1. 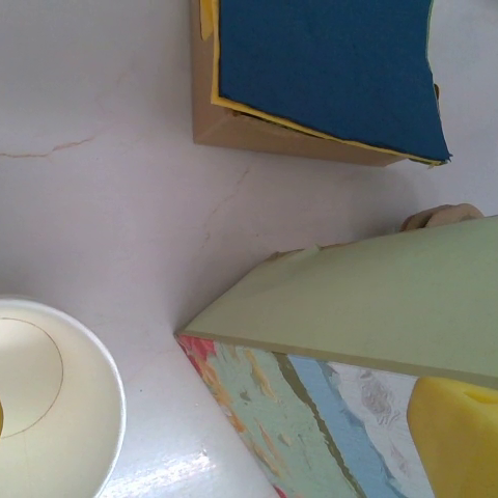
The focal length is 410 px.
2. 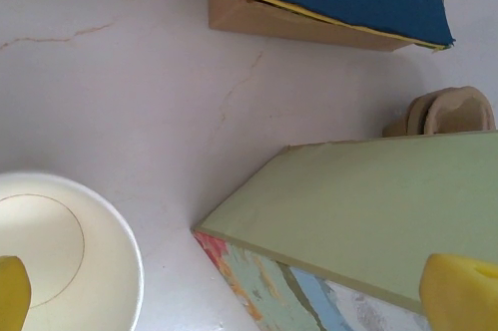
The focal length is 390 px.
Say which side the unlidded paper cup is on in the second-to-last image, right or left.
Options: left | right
left
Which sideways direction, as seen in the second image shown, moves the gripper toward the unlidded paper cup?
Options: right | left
left
